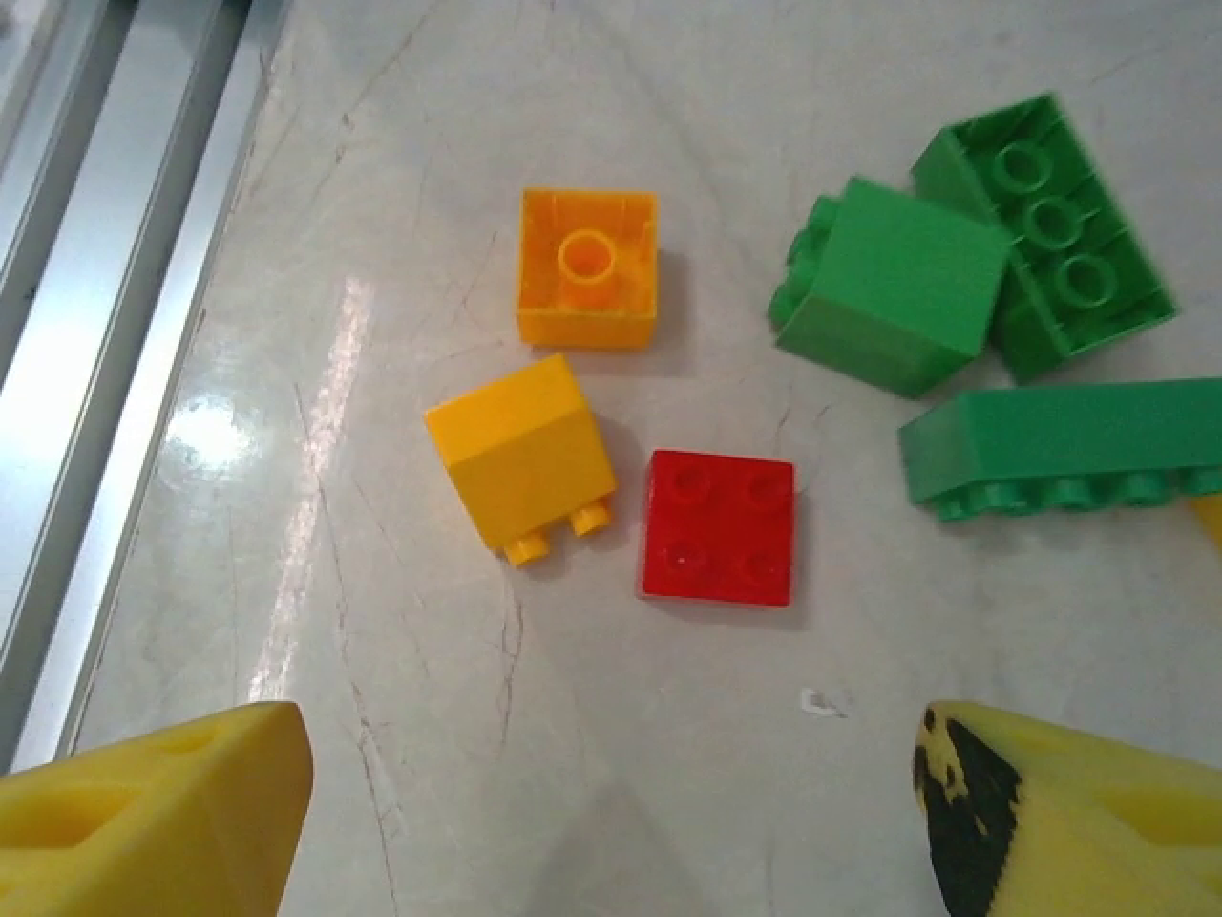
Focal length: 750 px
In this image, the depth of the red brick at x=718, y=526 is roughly 16.0 centimeters.
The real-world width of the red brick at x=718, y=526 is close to 3.2 centimeters.
